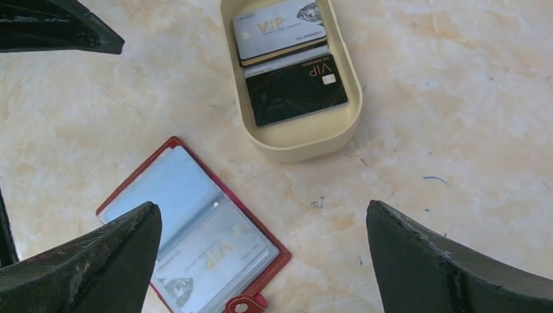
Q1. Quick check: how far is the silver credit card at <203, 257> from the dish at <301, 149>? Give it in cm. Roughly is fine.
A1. Around 12 cm, point to point.

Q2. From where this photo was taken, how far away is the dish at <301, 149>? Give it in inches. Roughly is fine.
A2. About 12 in from the camera.

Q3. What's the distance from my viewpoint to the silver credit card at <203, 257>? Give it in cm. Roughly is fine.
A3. It's about 31 cm away.

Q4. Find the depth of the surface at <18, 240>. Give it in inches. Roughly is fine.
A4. I'd estimate 14 in.

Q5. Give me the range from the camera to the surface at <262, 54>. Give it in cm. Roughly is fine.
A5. Maybe 37 cm.

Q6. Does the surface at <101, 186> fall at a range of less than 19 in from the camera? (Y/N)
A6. Y

